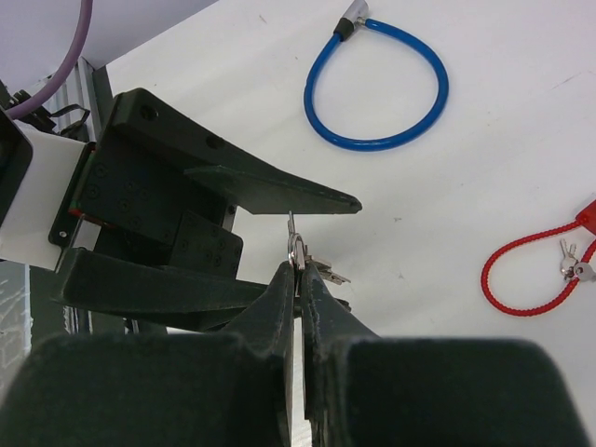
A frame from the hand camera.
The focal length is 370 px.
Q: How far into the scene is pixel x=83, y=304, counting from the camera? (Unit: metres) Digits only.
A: 0.133
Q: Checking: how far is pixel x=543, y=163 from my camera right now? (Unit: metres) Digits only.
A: 0.354
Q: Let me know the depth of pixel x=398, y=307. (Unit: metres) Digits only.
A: 0.329
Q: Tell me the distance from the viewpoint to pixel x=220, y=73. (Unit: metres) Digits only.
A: 0.563
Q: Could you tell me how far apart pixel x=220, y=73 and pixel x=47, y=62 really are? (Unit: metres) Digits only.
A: 0.397
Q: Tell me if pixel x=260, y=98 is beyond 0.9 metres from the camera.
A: No
